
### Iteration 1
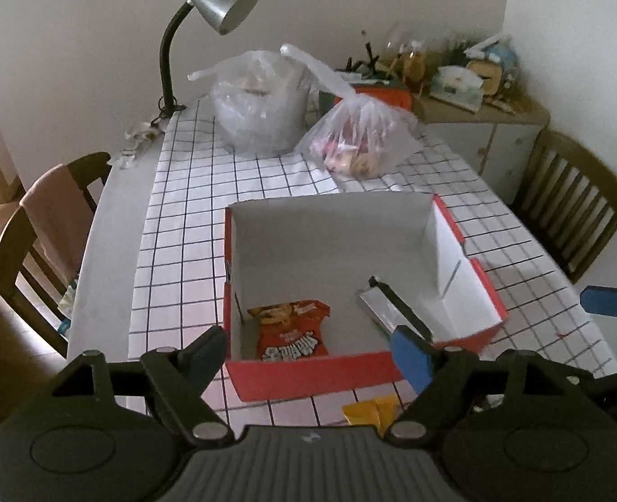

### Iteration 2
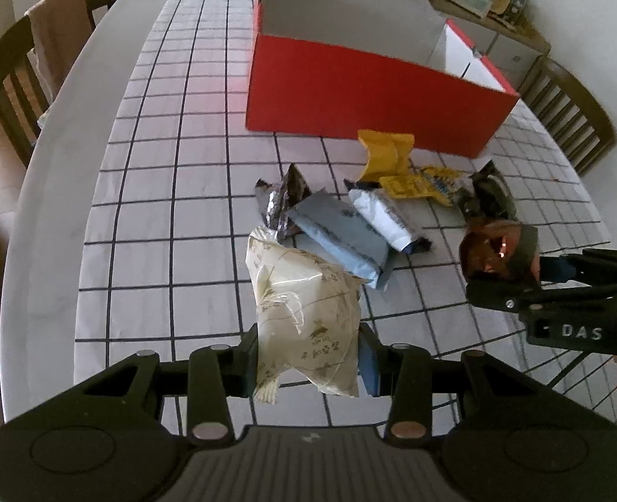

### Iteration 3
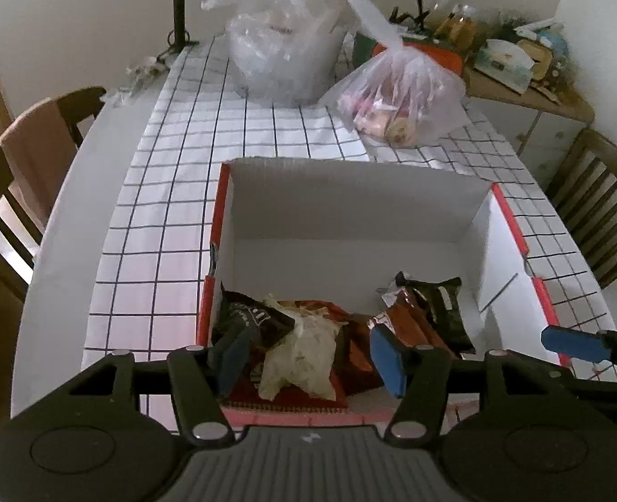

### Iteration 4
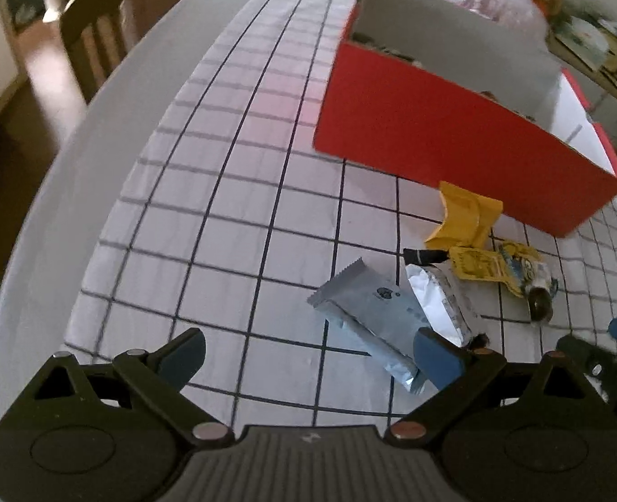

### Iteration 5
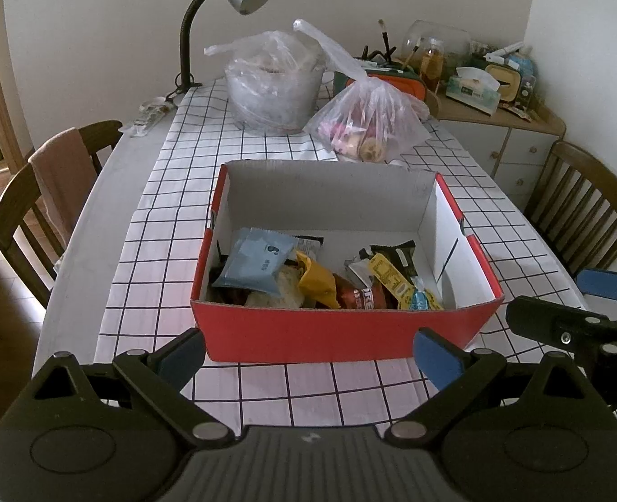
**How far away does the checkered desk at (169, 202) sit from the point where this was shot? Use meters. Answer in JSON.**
{"answer_m": 0.501}

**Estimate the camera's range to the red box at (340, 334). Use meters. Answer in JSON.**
{"answer_m": 0.282}

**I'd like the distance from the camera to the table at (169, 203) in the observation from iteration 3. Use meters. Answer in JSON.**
{"answer_m": 0.392}

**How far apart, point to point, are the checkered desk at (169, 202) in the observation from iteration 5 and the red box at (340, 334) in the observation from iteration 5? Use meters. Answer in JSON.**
{"answer_m": 0.362}

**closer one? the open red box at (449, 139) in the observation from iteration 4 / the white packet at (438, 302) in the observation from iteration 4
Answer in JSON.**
{"answer": "white packet"}

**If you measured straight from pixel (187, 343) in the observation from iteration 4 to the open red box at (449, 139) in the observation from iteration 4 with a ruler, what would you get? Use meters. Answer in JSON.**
{"answer_m": 0.216}

